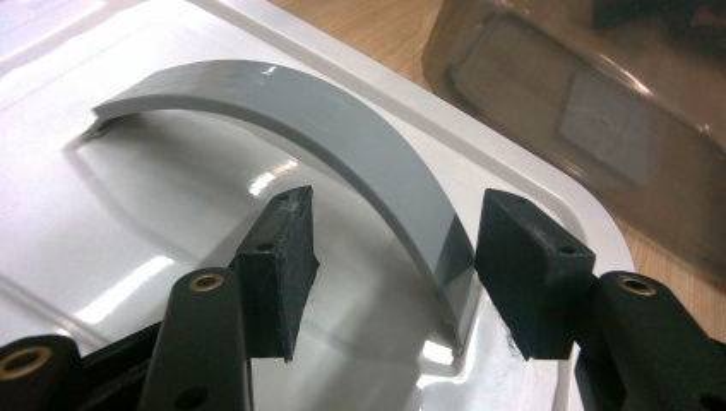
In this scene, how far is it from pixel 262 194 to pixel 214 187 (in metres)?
0.016

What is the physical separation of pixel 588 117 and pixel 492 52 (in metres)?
0.065

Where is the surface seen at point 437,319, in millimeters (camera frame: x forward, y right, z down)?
(122, 24, 37)

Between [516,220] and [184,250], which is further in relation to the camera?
[184,250]

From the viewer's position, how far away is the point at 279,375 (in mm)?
101

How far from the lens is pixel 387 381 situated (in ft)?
0.356

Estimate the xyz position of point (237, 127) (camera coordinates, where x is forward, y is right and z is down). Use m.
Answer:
(0.137, -0.046, -0.029)

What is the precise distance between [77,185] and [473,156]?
14.6cm

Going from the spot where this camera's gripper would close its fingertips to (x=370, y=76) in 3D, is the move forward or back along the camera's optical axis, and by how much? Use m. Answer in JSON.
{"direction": "forward", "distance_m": 0.058}

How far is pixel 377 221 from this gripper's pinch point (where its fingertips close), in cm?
2.1

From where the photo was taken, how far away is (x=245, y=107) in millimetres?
83

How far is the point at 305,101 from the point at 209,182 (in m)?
0.053

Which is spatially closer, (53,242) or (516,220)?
(516,220)

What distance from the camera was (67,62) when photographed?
0.130 m

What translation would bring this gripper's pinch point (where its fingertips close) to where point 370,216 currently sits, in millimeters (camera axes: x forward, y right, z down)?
(20, -7, -4)

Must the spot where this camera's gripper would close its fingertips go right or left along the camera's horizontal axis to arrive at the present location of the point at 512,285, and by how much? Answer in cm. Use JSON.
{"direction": "right", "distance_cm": 2.3}

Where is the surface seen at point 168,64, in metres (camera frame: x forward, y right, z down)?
(0.142, -0.075, -0.055)

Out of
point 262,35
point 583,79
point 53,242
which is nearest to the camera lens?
point 53,242

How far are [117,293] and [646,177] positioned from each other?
24.0 cm

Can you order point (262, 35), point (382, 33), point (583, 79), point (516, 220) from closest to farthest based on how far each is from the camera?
point (516, 220) < point (262, 35) < point (382, 33) < point (583, 79)

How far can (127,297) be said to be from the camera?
9.9 centimetres

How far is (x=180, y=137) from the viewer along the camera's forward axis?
12.8cm

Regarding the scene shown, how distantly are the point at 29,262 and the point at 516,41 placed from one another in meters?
0.252

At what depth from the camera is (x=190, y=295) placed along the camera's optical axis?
0.061 m

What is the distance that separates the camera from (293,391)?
0.100m

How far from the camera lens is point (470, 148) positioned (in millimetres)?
166

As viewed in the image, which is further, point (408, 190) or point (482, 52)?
point (482, 52)
